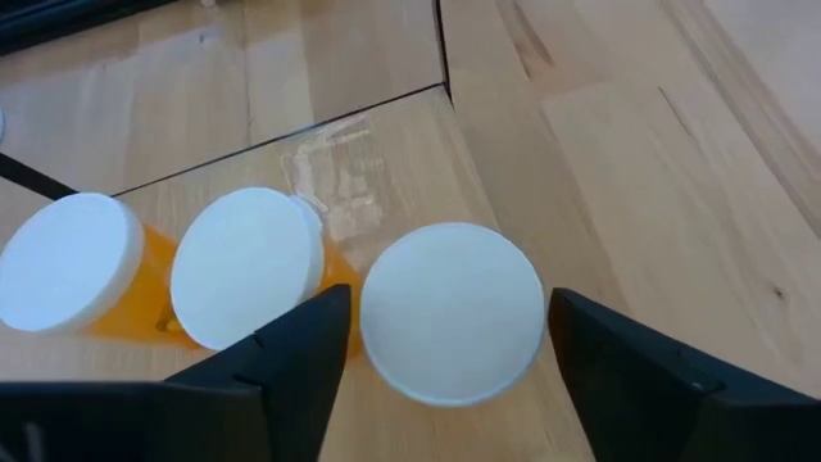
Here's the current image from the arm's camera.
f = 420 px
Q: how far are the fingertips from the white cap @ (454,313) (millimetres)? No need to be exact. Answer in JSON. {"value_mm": 2}
